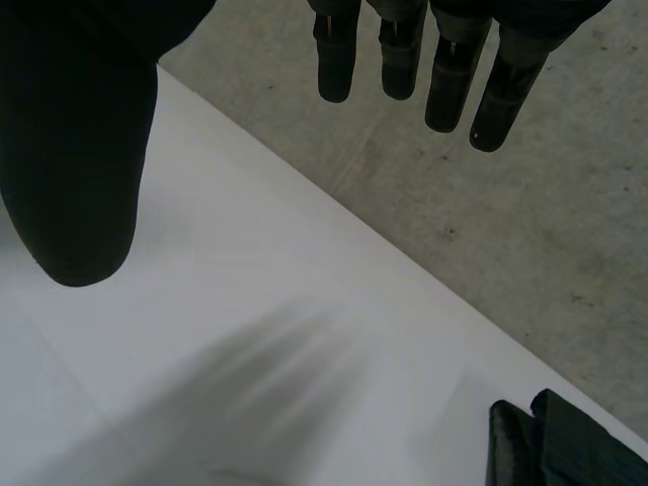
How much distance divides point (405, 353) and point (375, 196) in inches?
13.61

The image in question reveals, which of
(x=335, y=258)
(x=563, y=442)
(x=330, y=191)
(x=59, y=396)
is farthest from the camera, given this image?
(x=330, y=191)

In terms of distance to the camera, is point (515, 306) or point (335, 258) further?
point (515, 306)

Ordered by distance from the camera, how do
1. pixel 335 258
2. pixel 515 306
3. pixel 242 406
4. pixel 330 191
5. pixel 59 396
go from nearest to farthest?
pixel 59 396 → pixel 242 406 → pixel 335 258 → pixel 515 306 → pixel 330 191

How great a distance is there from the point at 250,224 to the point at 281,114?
0.364 metres

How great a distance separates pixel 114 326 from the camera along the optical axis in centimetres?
24.4

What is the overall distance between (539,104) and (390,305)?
36.3cm

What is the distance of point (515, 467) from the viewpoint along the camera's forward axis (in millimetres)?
301

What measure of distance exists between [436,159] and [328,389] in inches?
17.77

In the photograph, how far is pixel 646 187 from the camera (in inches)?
20.53

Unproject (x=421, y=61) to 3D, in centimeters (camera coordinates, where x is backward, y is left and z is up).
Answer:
(-62.1, -15.8, 27.9)

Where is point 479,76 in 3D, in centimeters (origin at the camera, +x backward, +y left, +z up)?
(-58.8, -23.6, 24.2)

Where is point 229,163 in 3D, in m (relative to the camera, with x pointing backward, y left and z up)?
(-0.581, 0.133, 0.111)

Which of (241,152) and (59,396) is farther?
(241,152)

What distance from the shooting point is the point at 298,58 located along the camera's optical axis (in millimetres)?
716

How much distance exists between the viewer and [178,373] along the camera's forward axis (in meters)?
0.241

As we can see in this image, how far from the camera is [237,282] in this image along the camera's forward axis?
13.70 inches

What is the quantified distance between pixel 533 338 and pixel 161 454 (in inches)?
22.91

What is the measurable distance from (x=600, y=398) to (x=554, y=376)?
2.96 inches

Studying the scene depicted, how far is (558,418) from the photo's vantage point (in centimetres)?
32.8

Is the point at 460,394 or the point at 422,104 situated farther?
the point at 422,104

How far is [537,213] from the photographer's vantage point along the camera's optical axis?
584 mm

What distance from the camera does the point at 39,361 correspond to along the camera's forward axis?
20.3cm
